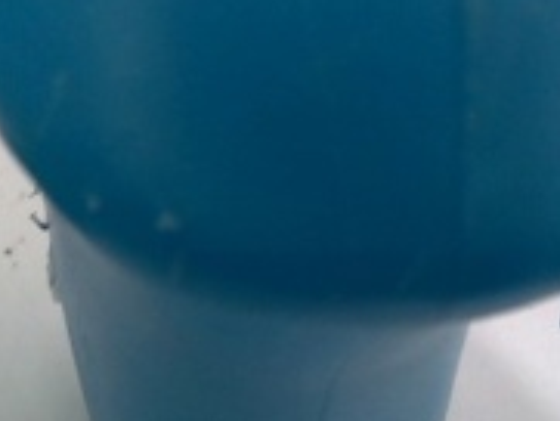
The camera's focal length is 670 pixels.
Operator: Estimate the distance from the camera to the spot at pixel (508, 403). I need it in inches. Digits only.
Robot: 7.2
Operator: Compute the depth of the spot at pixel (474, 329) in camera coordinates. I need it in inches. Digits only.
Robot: 7.7
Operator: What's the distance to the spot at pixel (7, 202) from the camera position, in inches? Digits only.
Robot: 8.2
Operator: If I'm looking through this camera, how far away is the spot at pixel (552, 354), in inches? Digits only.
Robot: 7.6
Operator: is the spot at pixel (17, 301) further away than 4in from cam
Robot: yes
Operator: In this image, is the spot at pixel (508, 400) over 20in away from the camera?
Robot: no
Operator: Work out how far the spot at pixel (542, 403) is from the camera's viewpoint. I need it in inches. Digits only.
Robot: 7.2
